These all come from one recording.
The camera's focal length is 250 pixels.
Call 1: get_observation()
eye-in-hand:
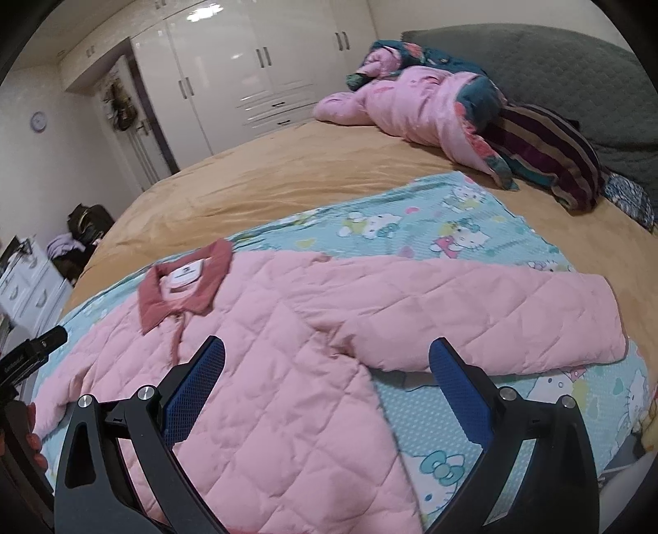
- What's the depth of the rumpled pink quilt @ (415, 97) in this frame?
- Approximately 58.3 cm
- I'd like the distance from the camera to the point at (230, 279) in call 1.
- Approximately 40.5 cm
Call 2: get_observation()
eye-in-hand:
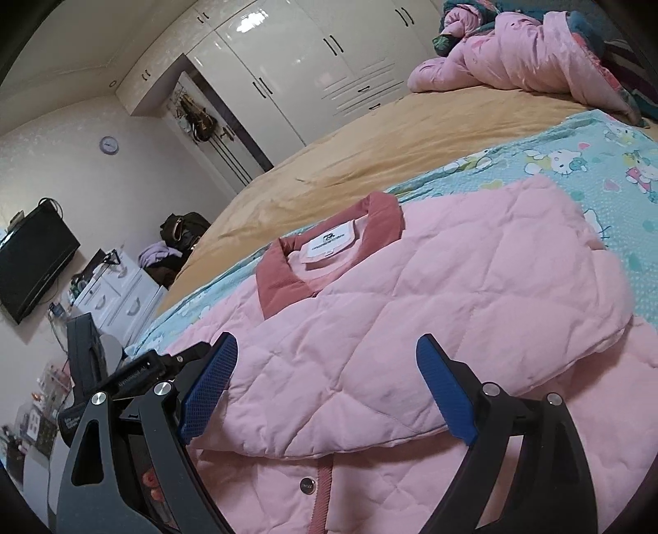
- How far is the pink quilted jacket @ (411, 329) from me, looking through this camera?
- Approximately 14.2 cm
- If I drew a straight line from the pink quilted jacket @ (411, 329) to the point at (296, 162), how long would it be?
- Approximately 122.8 cm
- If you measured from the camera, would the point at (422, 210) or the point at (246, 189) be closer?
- The point at (422, 210)
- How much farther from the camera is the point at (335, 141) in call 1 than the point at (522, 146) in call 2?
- 66.6 cm
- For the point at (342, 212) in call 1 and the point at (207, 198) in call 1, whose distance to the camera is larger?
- The point at (207, 198) in call 1
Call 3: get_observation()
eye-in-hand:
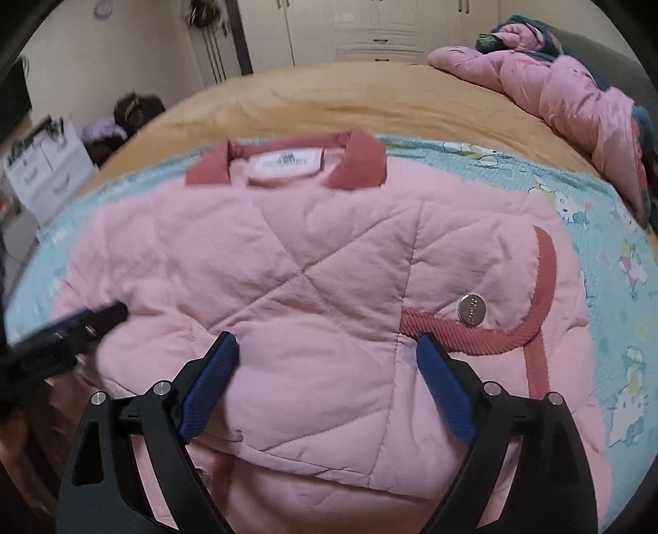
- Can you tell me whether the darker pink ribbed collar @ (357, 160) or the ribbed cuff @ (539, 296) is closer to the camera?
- The ribbed cuff
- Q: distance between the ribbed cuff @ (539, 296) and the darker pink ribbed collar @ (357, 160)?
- Approximately 19.9 cm
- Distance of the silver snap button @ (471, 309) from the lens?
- Approximately 9.3 cm
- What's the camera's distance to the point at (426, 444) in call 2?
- Approximately 11.9 cm
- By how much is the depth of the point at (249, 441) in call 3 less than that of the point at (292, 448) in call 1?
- 11.6 cm
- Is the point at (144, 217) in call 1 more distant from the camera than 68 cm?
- Yes
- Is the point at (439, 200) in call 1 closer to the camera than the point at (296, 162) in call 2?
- Yes
